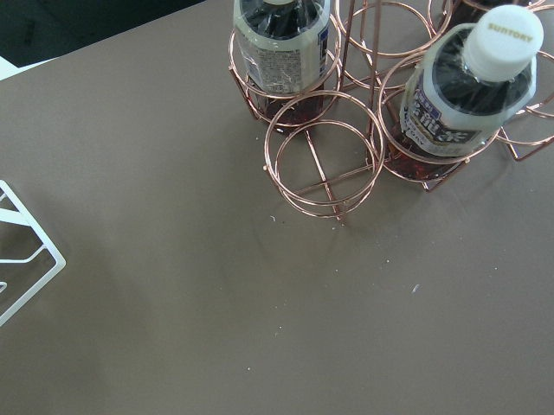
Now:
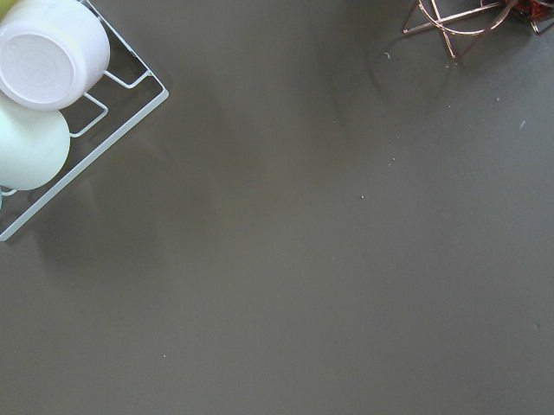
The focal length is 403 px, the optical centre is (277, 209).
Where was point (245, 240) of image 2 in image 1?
out of view
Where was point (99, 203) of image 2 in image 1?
out of view
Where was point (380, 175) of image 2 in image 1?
[266, 347]
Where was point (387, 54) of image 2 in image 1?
[273, 218]
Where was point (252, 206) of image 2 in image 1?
[139, 380]
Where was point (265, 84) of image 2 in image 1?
[154, 251]
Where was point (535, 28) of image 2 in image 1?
[425, 186]
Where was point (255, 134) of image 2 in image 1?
[144, 303]
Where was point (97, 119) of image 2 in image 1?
out of view
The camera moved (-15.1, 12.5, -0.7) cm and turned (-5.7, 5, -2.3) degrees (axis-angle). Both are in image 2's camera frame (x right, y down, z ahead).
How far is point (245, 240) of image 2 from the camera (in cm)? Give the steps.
In image 1: out of view, so can't triangulate
Depth by eye ≈ 39.8 cm
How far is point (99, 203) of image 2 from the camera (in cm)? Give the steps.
In image 1: out of view, so can't triangulate
Depth by eye ≈ 40.8 cm
